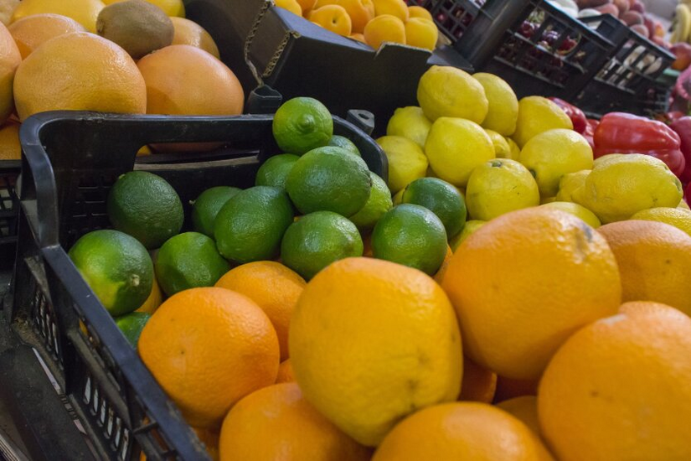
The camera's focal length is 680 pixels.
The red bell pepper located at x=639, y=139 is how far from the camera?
29.1 in
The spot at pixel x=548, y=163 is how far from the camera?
24.1 in
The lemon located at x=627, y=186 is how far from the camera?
20.4 in
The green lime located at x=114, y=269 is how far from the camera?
15.0 in
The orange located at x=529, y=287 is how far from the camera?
11.5 in
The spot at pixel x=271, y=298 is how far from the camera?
15.1 in
